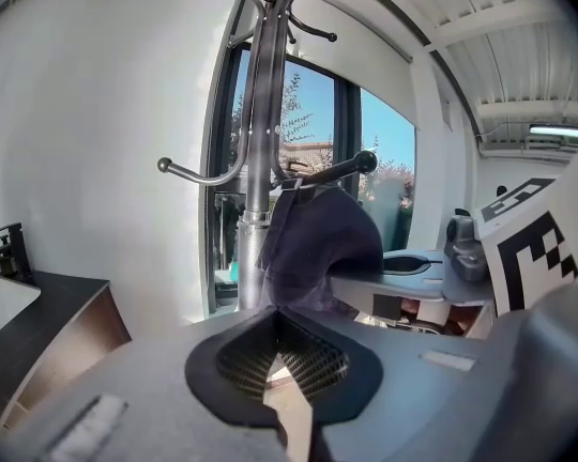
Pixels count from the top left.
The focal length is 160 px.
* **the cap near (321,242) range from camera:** 13 centimeters.
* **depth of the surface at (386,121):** 93 centimeters.
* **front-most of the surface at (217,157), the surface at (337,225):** The surface at (337,225).
